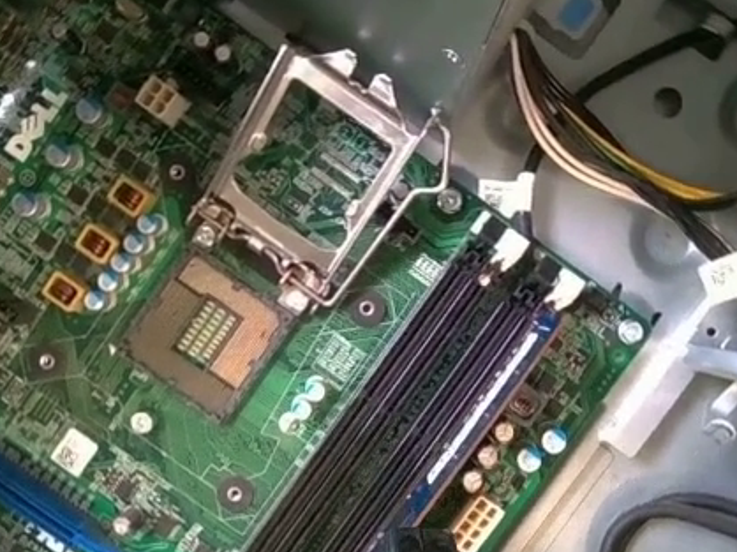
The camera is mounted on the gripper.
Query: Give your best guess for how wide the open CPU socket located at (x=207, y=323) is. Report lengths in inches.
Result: Around 1.6 in.
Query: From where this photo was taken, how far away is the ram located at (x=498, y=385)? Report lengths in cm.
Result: Around 21.1 cm.
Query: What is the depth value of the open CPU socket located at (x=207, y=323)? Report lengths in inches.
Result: Around 8.9 in.
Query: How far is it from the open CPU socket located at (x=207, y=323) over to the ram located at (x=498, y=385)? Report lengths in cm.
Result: Around 9.4 cm.
